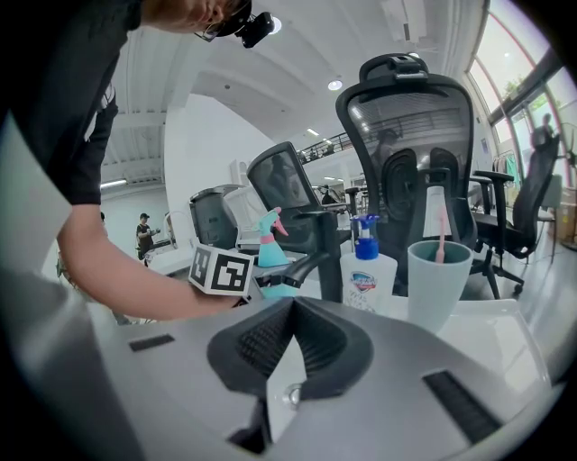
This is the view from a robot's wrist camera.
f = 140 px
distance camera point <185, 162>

around 1.40 metres

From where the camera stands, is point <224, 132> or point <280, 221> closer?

point <280, 221>

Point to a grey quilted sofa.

no grey quilted sofa in this image

